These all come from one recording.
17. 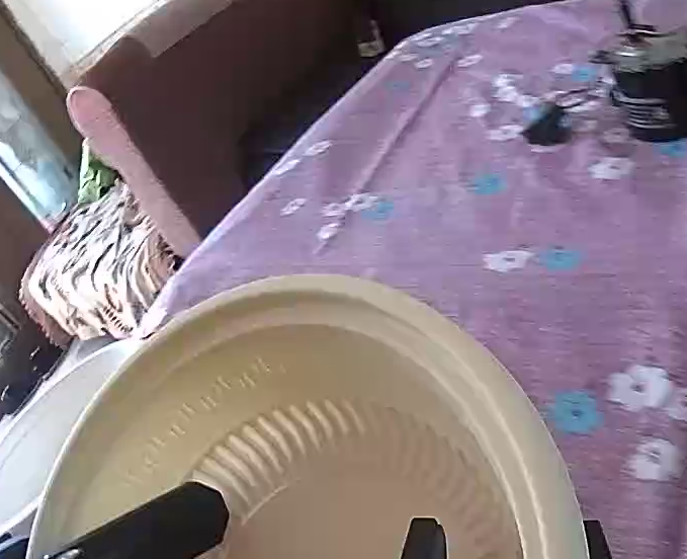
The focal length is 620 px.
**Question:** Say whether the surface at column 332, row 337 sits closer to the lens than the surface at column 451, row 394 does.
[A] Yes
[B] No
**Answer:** B

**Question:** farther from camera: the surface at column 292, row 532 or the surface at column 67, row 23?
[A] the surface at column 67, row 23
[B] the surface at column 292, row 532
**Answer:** A

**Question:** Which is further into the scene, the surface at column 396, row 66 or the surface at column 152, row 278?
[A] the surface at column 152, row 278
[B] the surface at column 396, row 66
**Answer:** A

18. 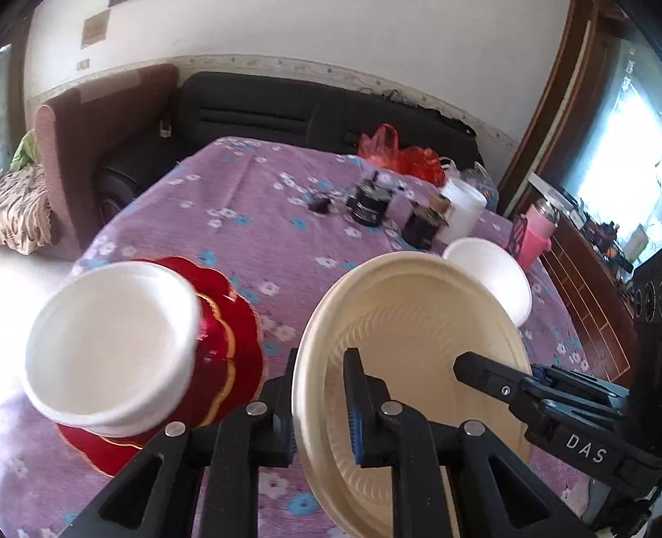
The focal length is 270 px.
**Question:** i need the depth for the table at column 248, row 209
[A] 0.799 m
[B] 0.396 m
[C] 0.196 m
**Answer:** B

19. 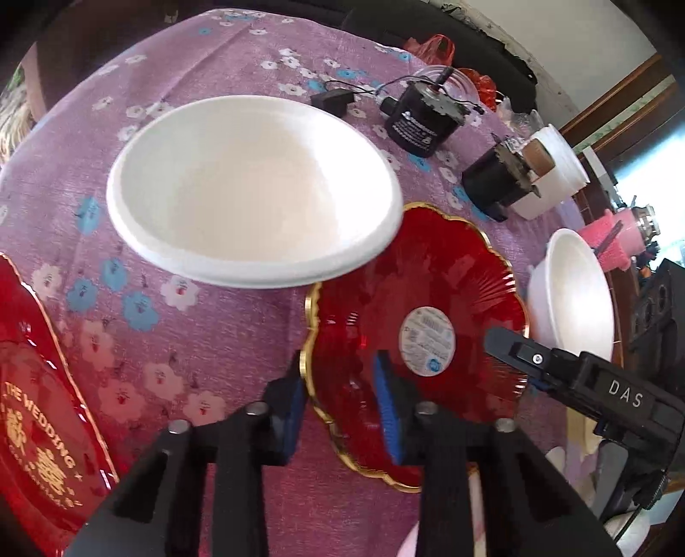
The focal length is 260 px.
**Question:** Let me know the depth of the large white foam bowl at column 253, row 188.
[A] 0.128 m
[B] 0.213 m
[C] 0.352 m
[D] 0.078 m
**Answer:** A

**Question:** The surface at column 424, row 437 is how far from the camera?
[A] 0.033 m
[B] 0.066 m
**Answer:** B

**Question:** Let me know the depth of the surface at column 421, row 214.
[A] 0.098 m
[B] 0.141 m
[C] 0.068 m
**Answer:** B

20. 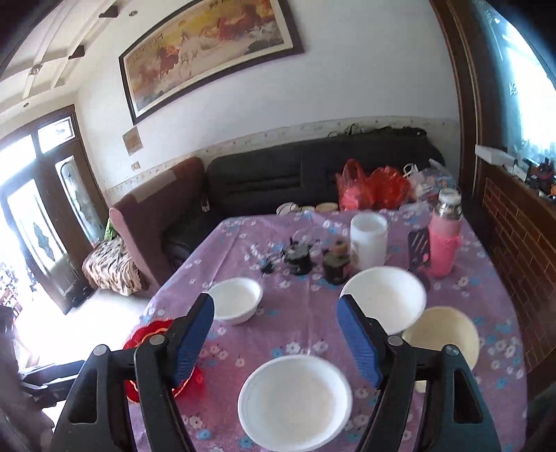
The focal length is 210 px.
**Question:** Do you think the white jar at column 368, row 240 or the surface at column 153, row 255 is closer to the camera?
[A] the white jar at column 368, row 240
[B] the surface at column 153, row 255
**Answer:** A

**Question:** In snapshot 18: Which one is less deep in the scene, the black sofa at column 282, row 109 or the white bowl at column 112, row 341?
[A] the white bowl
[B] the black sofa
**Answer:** A

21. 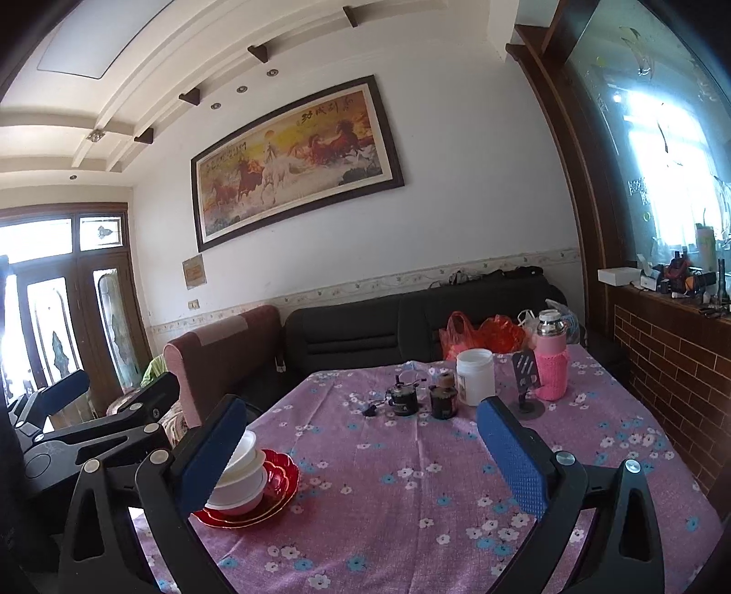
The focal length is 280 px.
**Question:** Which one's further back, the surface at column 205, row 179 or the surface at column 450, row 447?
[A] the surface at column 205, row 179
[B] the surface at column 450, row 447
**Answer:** A

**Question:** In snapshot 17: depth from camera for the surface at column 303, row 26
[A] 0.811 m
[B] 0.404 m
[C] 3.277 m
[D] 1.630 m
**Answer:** D

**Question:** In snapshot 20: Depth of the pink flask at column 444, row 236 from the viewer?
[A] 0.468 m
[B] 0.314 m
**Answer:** B

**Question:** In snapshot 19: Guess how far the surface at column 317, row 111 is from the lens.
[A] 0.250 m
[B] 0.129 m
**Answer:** B

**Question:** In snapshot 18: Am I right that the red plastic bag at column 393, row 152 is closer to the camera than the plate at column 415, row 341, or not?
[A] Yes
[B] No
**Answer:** B

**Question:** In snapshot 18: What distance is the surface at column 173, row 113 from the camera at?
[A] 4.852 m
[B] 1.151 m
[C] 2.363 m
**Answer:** B

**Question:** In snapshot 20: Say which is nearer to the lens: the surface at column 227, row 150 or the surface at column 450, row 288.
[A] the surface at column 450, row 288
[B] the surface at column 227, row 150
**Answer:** A

